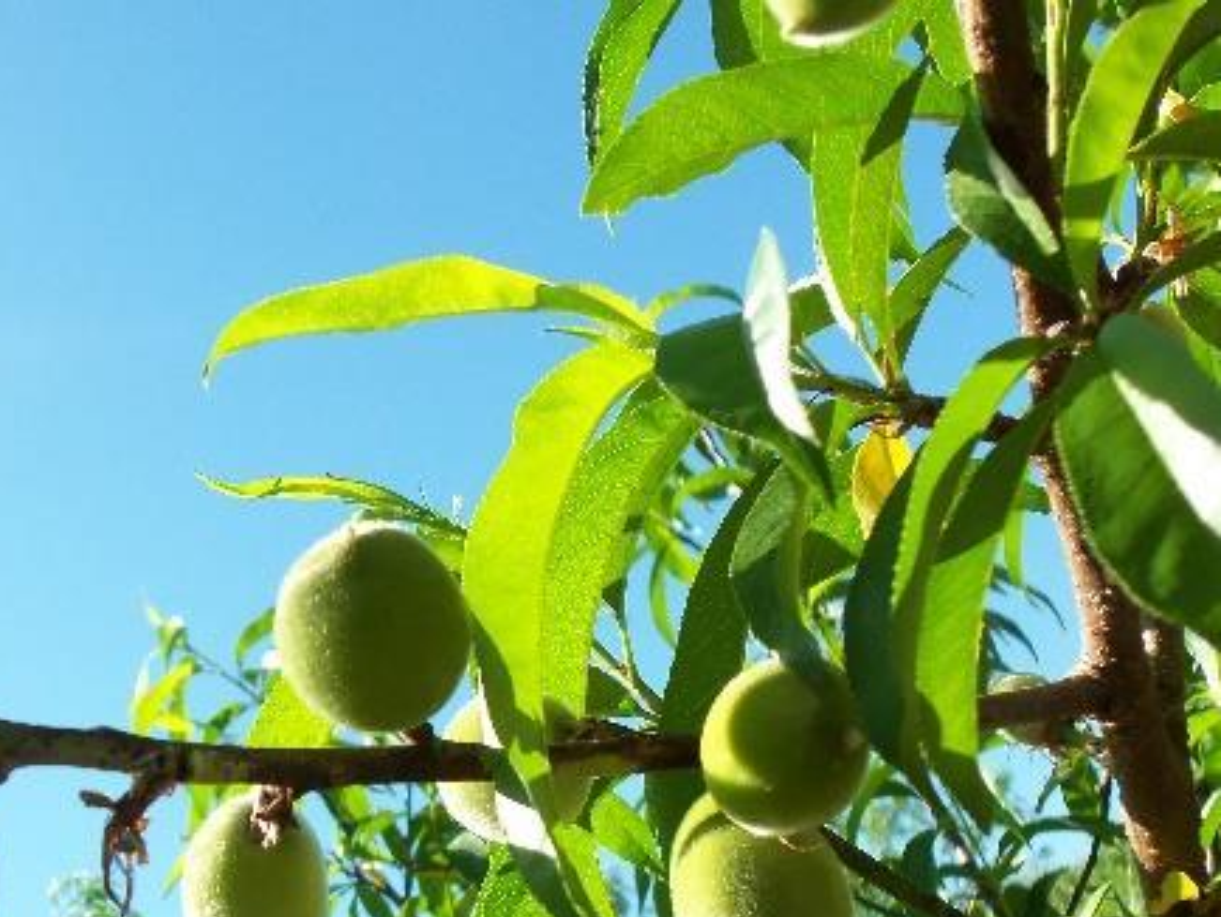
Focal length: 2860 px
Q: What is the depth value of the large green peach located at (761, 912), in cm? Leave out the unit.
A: 51.2
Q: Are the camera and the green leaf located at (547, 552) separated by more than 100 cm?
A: nope
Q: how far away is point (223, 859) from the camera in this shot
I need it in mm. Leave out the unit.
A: 542
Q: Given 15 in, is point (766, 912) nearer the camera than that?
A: nope
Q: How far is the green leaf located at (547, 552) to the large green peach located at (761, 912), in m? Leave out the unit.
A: 0.077
